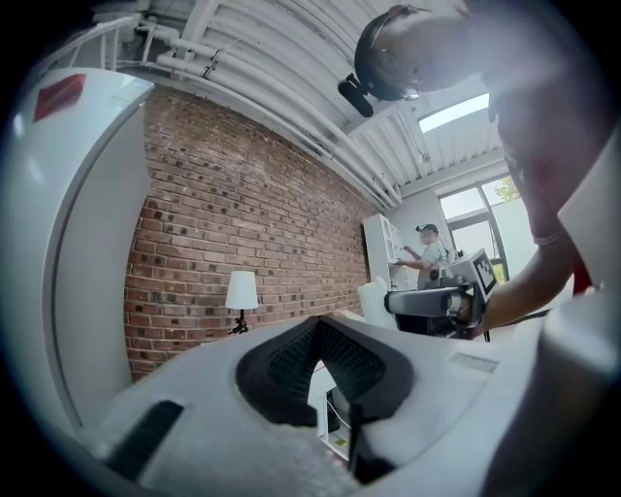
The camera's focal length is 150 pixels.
Prompt: which of the spot at pixel [310, 215] and the spot at pixel [371, 137] does the camera see from farther away
A: the spot at pixel [371, 137]
B: the spot at pixel [310, 215]
Response: A: the spot at pixel [371, 137]

Prompt: Find the real distance, not the image one, between the spot at pixel [310, 215] and the spot at pixel [366, 118].
A: 5.82 m
B: 1.35 m
C: 2.80 m
D: 0.65 m
Response: B: 1.35 m

Prompt: closer to camera: the spot at pixel [282, 112] or the spot at pixel [357, 182]?
A: the spot at pixel [357, 182]
B: the spot at pixel [282, 112]
Response: B: the spot at pixel [282, 112]

Prompt: Tell me if the spot at pixel [383, 264] is nearer to the camera than 0.7 m.
A: Yes
B: No
Response: B: No

Prompt: For this image, determine the depth of the spot at pixel [254, 146].
A: 9.66 m
B: 1.07 m
C: 4.64 m
D: 2.23 m
Response: B: 1.07 m

Prompt: Using depth, how far is the spot at pixel [282, 112] from the spot at pixel [383, 264]?
A: 1.95 m
B: 0.76 m
C: 1.22 m
D: 3.11 m
Response: A: 1.95 m

Prompt: If I'm looking through this camera, how far away is the spot at pixel [366, 118]?
A: 0.61 m
B: 1.32 m
C: 0.28 m
D: 2.87 m
Response: B: 1.32 m

Prompt: distance the spot at pixel [371, 137] and the spot at pixel [357, 182]
A: 0.70 m
B: 0.38 m
C: 0.21 m
Response: A: 0.70 m

